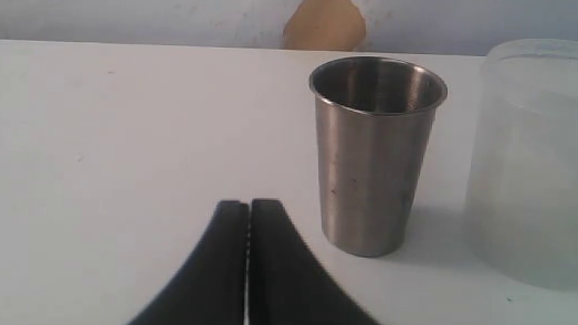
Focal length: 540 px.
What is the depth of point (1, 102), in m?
0.603
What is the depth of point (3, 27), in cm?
80.1
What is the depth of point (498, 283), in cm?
36.3
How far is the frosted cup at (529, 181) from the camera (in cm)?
36.4
